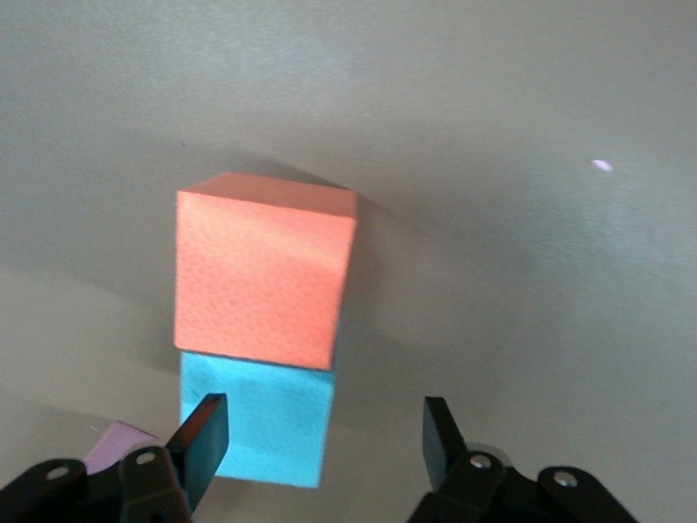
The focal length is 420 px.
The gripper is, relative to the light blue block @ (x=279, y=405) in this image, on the right.
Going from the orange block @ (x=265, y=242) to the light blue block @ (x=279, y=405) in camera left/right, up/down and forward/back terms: 0.0 in right, 2.5 in down and 0.9 in forward.
